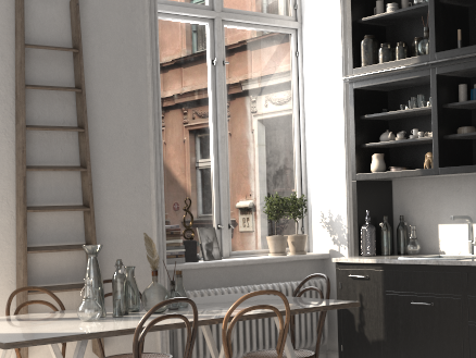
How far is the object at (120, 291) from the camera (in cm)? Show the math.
Edge pixels: (118, 259), (121, 316)
Real span ≈ 31.2 cm
Span in pixels = √((121 - 118)² + (316 - 259)²) = 57 px
Focal length ≈ 960 px
Distance from the camera = focal length · real span / span in pixels = 960 · 31.2 / 57 = 525.5 cm
